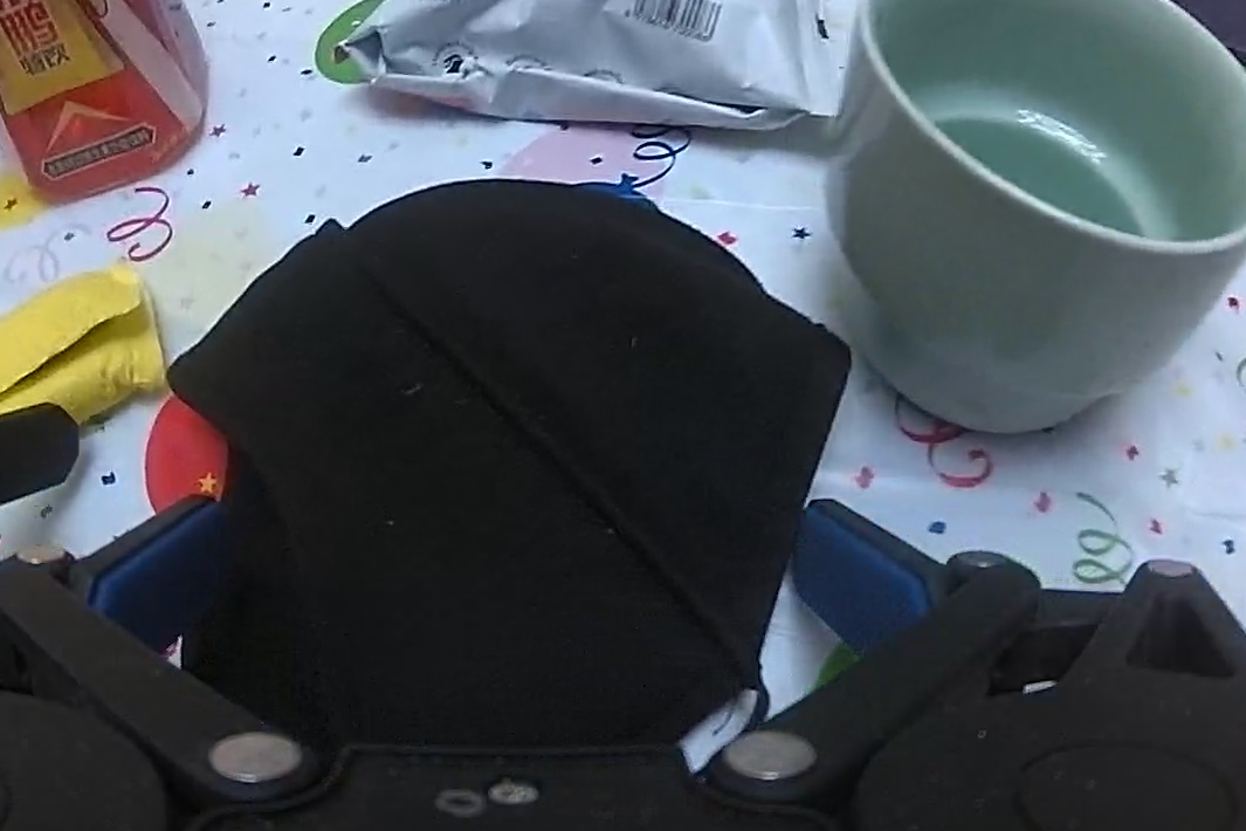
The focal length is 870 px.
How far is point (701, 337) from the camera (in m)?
0.154
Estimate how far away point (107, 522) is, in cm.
17.1
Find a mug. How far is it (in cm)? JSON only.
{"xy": [1058, 173], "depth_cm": 16.7}
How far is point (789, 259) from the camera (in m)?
0.194
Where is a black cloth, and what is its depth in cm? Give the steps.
Position in the image: (524, 426)
Endpoints: (235, 464), (816, 464)
Apparent span = 816 - 235 = 581 px
True span ~ 10.5 cm
Depth = focal length * true span / apparent span = 870 * 10.5 / 581 = 15.7 cm
